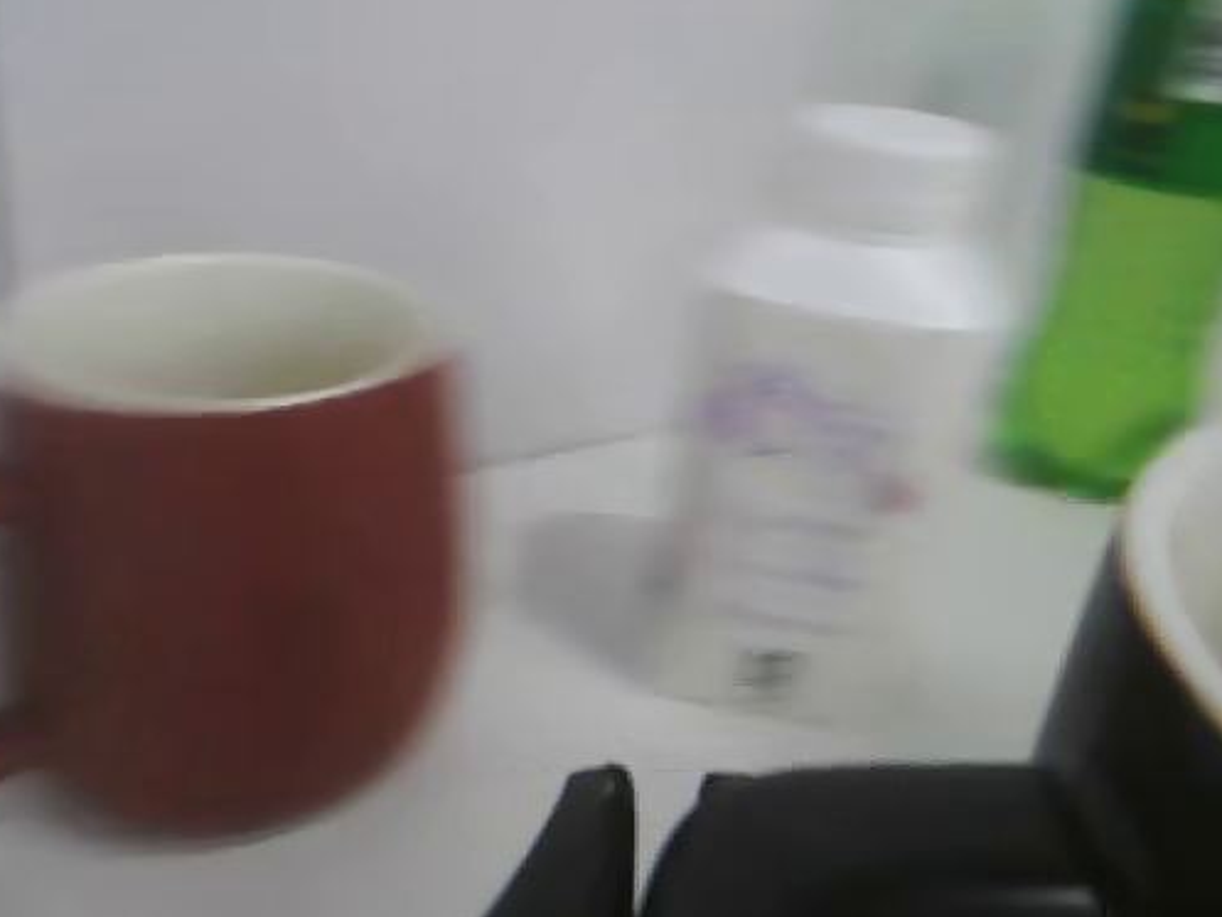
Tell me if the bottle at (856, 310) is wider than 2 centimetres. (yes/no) yes
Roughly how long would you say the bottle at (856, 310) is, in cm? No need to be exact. approximately 12 centimetres
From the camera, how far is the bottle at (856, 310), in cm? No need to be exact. approximately 22 centimetres
